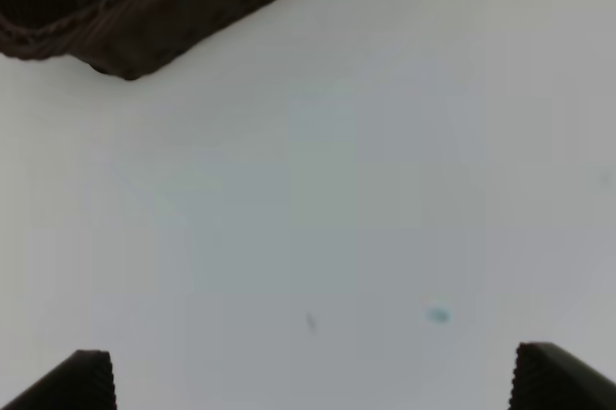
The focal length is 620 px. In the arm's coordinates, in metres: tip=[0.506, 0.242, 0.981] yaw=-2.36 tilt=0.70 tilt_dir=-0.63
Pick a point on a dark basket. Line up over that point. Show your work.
Dark basket: pixel (125, 19)
Spot straight below the gripper: (355, 384)
Gap right in the image ≈ -0.101 m
Gap up in the image ≈ 0.171 m
Image right, in the arm's axes = (cos(yaw), sin(yaw)) = (cos(-2.36), sin(-2.36)) = (-0.710, -0.704)
Image up, in the arm's axes = (-sin(yaw), cos(yaw)) = (0.704, -0.710)
Move = gap right × image right + gap up × image up = -0.101 × (-0.710, -0.704) + 0.171 × (0.704, -0.710) = (0.192, -0.050) m
Target = tip + move = (0.506, 0.242) + (0.192, -0.050) = (0.698, 0.192) m
Distance to move = √(0.192² + (-0.050)²) = 0.198 m
Lined up already (within 0.02 m)? 0.198 ≥ 0.02, so no
